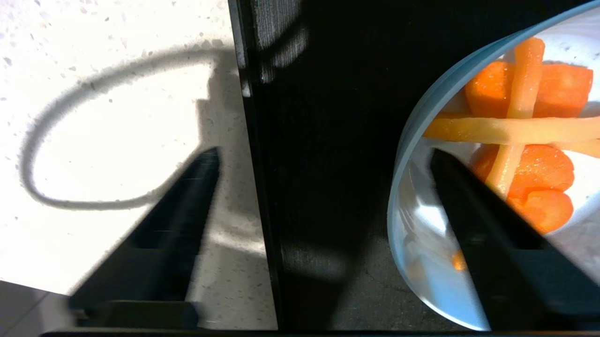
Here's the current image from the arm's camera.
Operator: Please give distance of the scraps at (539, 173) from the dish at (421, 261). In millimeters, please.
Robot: 60 millimeters.
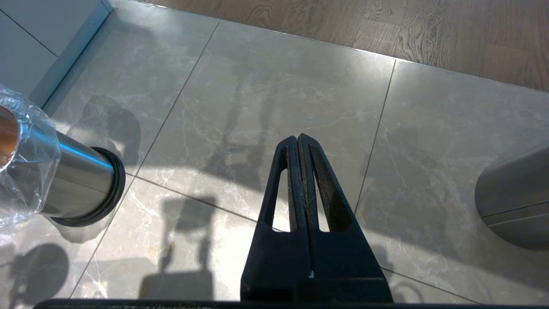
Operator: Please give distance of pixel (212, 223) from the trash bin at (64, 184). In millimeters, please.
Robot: 333 millimeters.
